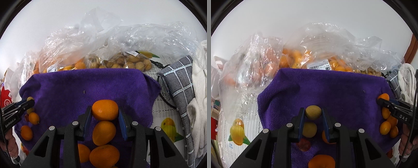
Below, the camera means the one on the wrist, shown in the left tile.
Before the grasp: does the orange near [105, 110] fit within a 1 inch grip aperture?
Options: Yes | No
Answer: No
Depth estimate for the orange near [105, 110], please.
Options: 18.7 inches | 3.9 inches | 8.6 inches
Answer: 3.9 inches
